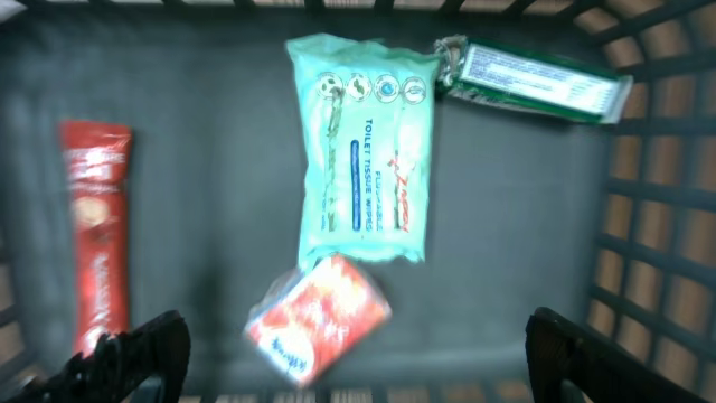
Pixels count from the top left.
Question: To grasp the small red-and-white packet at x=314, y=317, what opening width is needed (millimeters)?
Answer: It measures about 77 millimetres.

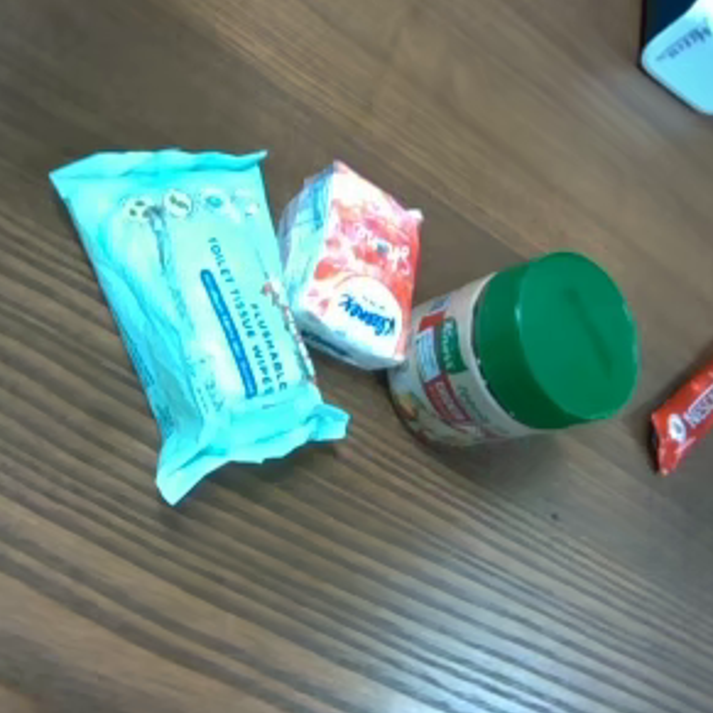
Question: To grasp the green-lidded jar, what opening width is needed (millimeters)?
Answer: It measures about 61 millimetres.

